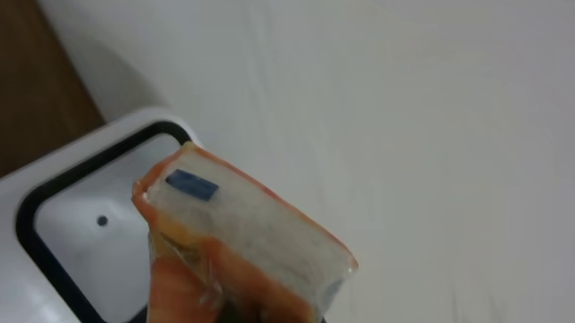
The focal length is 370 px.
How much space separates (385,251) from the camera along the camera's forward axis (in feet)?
0.791

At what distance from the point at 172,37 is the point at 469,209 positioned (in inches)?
7.99

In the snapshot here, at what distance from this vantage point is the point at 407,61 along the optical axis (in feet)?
0.637

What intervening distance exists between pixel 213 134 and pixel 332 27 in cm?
10.0

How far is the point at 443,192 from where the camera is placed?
0.216 metres

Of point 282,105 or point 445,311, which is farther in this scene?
point 445,311

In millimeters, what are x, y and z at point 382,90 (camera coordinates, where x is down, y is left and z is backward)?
(-38, -51, -203)

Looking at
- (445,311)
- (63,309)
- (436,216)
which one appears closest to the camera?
(63,309)

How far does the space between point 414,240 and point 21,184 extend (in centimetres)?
20.8

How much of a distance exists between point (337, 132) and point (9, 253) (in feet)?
0.546

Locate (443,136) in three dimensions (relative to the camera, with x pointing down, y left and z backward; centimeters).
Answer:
(-1.3, -8.4, -20.4)

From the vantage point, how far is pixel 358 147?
21.9cm

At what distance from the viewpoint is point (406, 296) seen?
249 mm

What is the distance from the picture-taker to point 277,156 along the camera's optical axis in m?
0.237

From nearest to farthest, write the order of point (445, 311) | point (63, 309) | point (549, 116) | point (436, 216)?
point (63, 309), point (549, 116), point (436, 216), point (445, 311)

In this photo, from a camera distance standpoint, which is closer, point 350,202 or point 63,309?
point 63,309

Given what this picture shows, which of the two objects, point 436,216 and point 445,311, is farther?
point 445,311

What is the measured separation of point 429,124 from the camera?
203mm

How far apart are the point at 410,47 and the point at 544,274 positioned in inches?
5.98

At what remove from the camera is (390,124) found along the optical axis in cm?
20.9

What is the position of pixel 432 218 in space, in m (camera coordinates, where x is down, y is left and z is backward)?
(0.034, -0.086, -0.223)

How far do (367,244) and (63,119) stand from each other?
0.212 metres

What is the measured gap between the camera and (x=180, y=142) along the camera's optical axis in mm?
189
